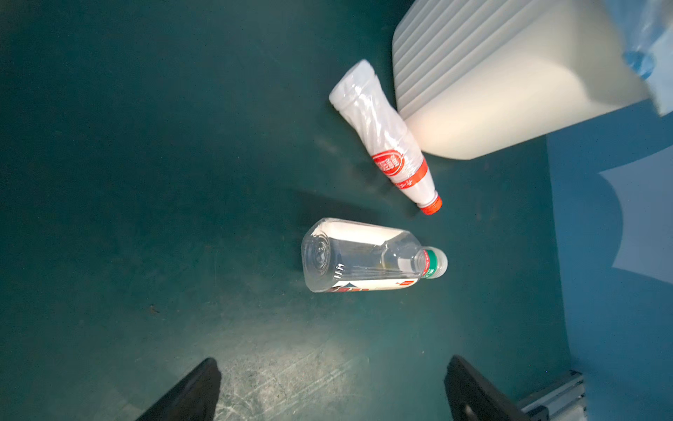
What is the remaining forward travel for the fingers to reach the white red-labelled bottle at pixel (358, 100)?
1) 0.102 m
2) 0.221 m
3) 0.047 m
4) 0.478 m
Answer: 2)
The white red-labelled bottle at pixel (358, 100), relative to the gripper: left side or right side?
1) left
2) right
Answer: 2)
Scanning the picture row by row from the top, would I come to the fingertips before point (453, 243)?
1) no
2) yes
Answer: 1)
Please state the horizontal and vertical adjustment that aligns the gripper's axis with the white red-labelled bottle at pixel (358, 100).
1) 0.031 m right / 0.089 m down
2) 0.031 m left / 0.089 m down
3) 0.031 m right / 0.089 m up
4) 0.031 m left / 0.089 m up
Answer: 3)
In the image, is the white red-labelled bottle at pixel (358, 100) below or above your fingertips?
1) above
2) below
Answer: 1)
